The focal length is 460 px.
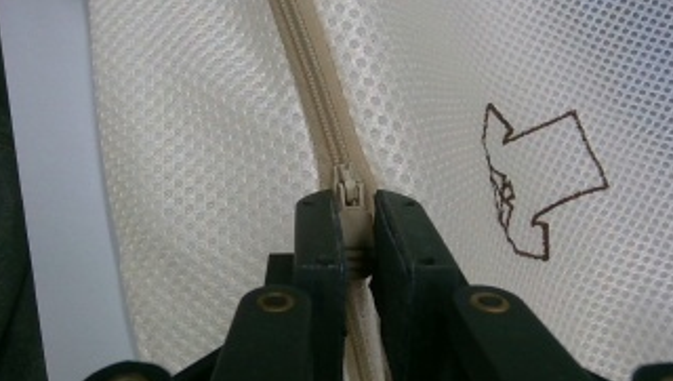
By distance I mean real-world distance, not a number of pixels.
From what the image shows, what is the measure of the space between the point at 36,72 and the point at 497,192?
17.8 centimetres

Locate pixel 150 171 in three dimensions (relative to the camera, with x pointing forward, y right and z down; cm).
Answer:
(13.6, -5.7, -0.6)

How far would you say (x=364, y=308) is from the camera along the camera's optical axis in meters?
0.097

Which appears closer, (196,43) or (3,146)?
(196,43)

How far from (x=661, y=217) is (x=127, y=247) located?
20.0 centimetres

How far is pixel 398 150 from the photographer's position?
123mm

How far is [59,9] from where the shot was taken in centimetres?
16.6

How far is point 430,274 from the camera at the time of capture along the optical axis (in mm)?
72

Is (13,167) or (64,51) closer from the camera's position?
(64,51)

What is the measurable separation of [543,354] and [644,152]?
170 millimetres

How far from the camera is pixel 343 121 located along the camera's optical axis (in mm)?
97

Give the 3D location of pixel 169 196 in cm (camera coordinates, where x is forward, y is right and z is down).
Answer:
(12.0, -4.5, 0.2)

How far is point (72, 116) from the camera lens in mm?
155

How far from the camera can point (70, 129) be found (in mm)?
153

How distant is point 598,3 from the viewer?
0.205m

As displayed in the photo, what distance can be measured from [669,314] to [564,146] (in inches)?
2.94

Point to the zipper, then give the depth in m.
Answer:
(308, 64), 0.098 m

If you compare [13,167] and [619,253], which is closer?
[619,253]
